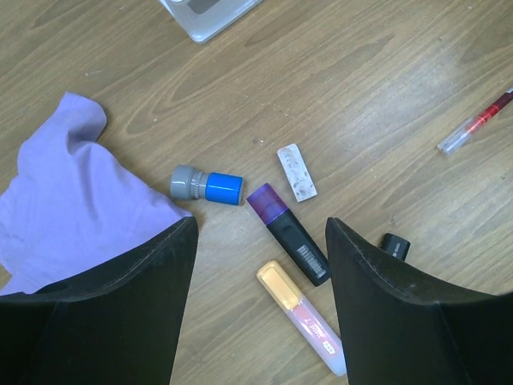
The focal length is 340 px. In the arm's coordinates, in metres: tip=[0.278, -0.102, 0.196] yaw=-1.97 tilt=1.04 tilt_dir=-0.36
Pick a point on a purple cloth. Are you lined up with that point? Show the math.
Purple cloth: pixel (73, 210)
Spot straight below the gripper: (280, 232)
Gap right in the picture: about -0.186 m
Gap up in the picture: about 0.019 m
Picture right, in the arm's axes = (cos(yaw), sin(yaw)) = (cos(-1.97), sin(-1.97)) = (-0.389, -0.921)
Picture up, in the arm's axes = (-sin(yaw), cos(yaw)) = (0.921, -0.389)
Move = gap right * picture right + gap up * picture up = -0.186 * (-0.389, -0.921) + 0.019 * (0.921, -0.389) = (0.090, 0.164) m
Target = tip + move = (0.278, -0.102) + (0.090, 0.164) = (0.368, 0.062) m
Length of the move = sqrt(0.090^2 + 0.164^2) = 0.187 m
Lined up (within 0.02 m)? 0.187 >= 0.02, so no
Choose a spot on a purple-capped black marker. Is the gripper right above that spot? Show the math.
Purple-capped black marker: pixel (279, 219)
Spot straight below the gripper: (280, 232)
Gap right in the picture: about -0.001 m
Gap up in the picture: about 0.012 m
Picture right, in the arm's axes = (cos(yaw), sin(yaw)) = (cos(-1.97), sin(-1.97)) = (-0.389, -0.921)
Picture up, in the arm's axes = (-sin(yaw), cos(yaw)) = (0.921, -0.389)
Move = gap right * picture right + gap up * picture up = -0.001 * (-0.389, -0.921) + 0.012 * (0.921, -0.389) = (0.011, -0.004) m
Target = tip + move = (0.278, -0.102) + (0.011, -0.004) = (0.289, -0.106) m
Length of the move = sqrt(0.011^2 + (-0.004)^2) = 0.012 m
Lined up (within 0.02 m)? 0.012 < 0.02, so yes
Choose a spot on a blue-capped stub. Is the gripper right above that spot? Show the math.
Blue-capped stub: pixel (224, 187)
Spot straight below the gripper: (280, 232)
Gap right in the picture: about -0.050 m
Gap up in the picture: about 0.041 m
Picture right, in the arm's axes = (cos(yaw), sin(yaw)) = (cos(-1.97), sin(-1.97)) = (-0.389, -0.921)
Picture up, in the arm's axes = (-sin(yaw), cos(yaw)) = (0.921, -0.389)
Move = gap right * picture right + gap up * picture up = -0.050 * (-0.389, -0.921) + 0.041 * (0.921, -0.389) = (0.057, 0.030) m
Target = tip + move = (0.278, -0.102) + (0.057, 0.030) = (0.335, -0.072) m
Length of the move = sqrt(0.057^2 + 0.030^2) = 0.064 m
Lined up (within 0.02 m)? 0.064 >= 0.02, so no
